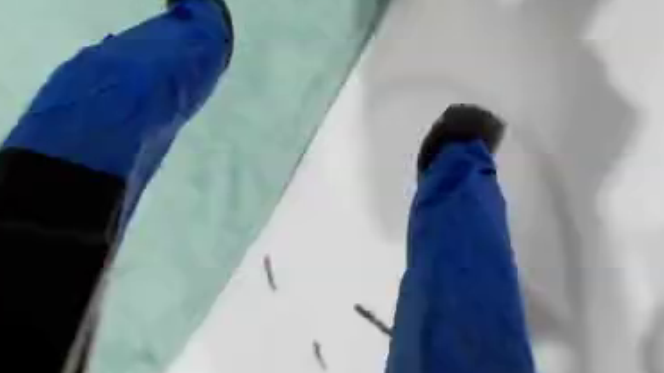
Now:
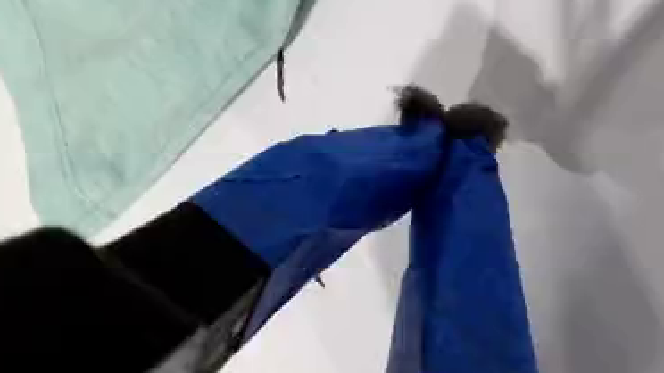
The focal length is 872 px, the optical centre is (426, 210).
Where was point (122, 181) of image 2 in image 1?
[154, 364]
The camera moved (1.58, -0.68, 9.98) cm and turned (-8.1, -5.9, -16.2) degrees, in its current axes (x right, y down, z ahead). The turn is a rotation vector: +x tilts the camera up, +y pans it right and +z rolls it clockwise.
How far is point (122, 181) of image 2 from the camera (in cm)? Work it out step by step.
In image 1: (154, 364)
Lens distortion: small
Corrected for the turn = (154, 364) rotated by (8.1, 5.9, 16.2) degrees = (237, 172)
Shift in x = 237 - 122 = 115 px
Pixels from centre = 237 - 426 = -189 px
Depth = (focal length * move right - pixels from centre * move ahead) / shift = (872 * 1.58 - (-189) * 9.98) / 115 = (1377.76 - (-1886.22)) / 115 = 3263.98 / 115 = 28.4 cm
